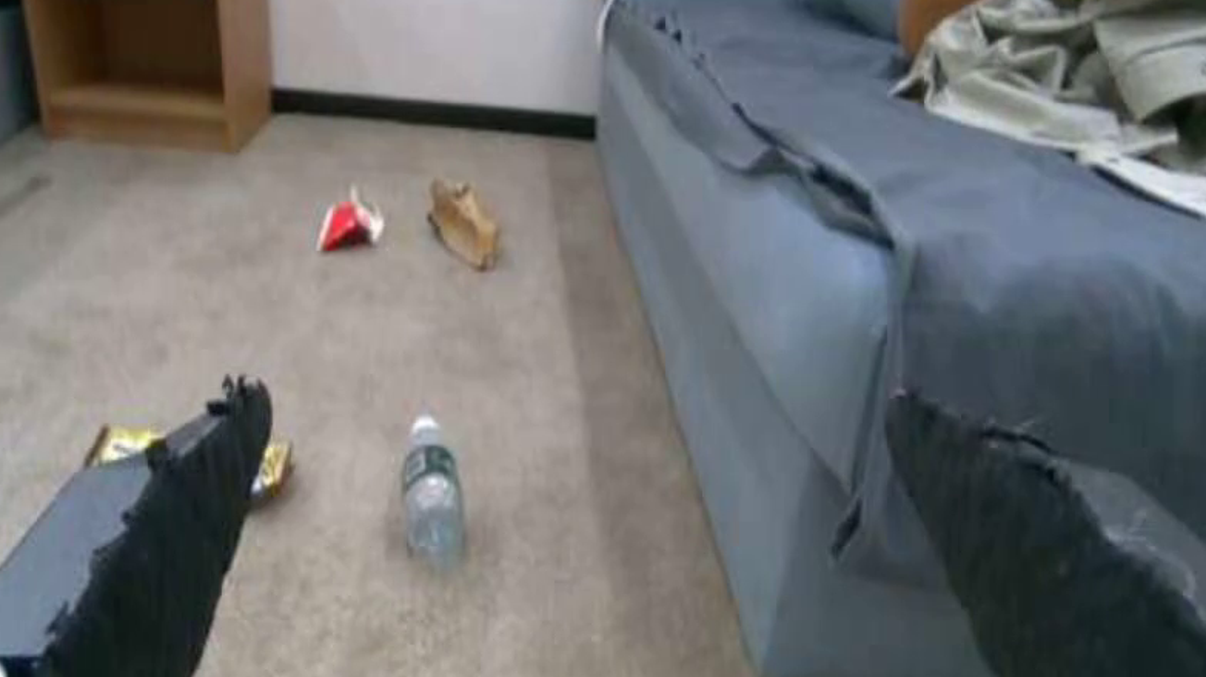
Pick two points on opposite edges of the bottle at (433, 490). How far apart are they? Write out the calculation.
Physical span ≈ 5.6 cm
Opposite edges: (402, 494), (461, 487)
Apparent span = √((461 - 402)² + (494 - 487)²) = 59 px
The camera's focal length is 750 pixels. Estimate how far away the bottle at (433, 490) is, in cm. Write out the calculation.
Distance = focal length · physical span / apparent span = 750 · 5.6 / 59 = 71.2 cm
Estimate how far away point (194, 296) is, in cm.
111.0
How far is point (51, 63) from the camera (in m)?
1.560
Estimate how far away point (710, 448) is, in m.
0.809
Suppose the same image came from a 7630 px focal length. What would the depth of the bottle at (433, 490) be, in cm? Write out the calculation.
Distance = focal length · physical span / apparent span = 7630 · 5.6 / 59 = 724.2 cm
